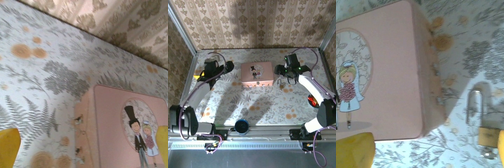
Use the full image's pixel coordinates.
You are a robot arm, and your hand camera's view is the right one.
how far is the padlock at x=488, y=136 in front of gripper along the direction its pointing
Looks like 9.9 centimetres.

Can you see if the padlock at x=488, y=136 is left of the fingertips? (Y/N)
N

